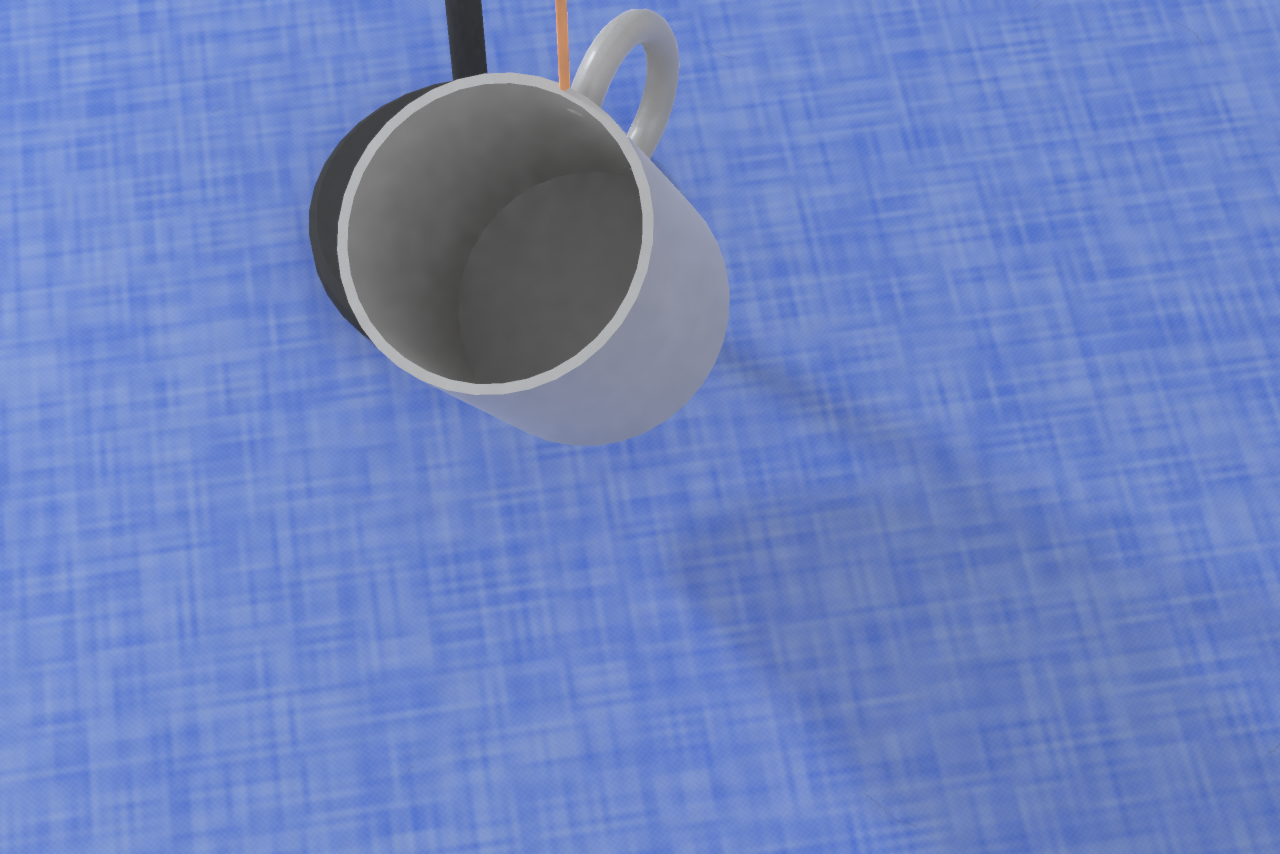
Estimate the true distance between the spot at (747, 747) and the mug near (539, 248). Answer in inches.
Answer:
6.7in
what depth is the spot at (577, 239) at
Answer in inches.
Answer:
31.5in
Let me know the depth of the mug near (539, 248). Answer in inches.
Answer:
31.5in
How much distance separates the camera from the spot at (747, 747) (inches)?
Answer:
31.0in
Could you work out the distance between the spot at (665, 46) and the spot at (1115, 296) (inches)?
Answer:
8.5in
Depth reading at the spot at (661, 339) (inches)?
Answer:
28.4in
